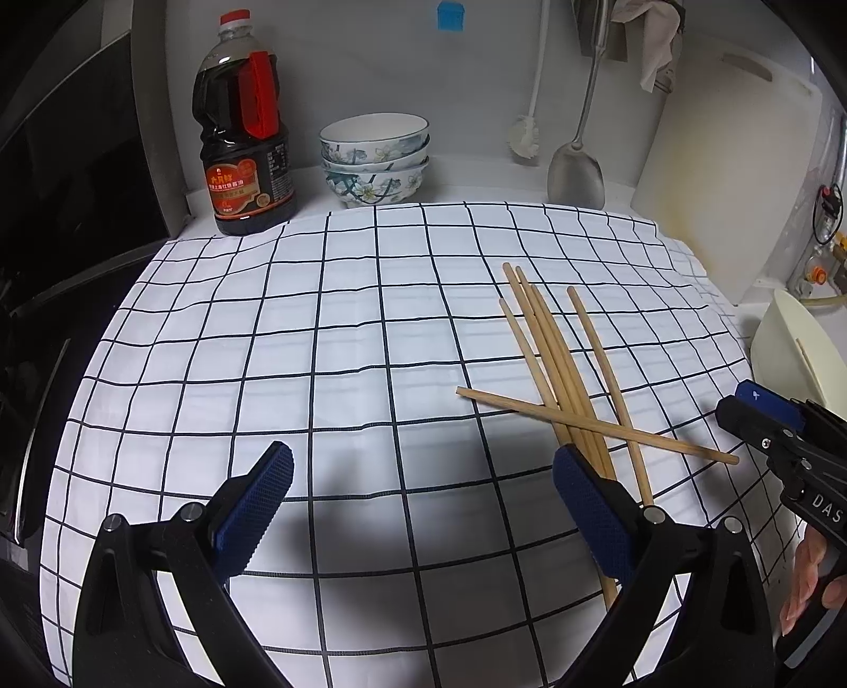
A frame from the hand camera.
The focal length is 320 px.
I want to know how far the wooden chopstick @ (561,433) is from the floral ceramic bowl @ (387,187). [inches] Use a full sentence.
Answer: The 3D distance between the wooden chopstick @ (561,433) and the floral ceramic bowl @ (387,187) comes to 10.6 in.
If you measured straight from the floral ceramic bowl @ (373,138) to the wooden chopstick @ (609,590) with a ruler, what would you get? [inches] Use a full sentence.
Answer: Going straight from the floral ceramic bowl @ (373,138) to the wooden chopstick @ (609,590) covers 17.0 in.
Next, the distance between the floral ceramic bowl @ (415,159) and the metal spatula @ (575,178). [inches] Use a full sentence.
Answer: The straight-line distance between the floral ceramic bowl @ (415,159) and the metal spatula @ (575,178) is 8.2 in.
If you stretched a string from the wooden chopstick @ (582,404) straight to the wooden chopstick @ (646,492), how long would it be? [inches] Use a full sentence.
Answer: The actual distance between the wooden chopstick @ (582,404) and the wooden chopstick @ (646,492) is close to 2.8 in.
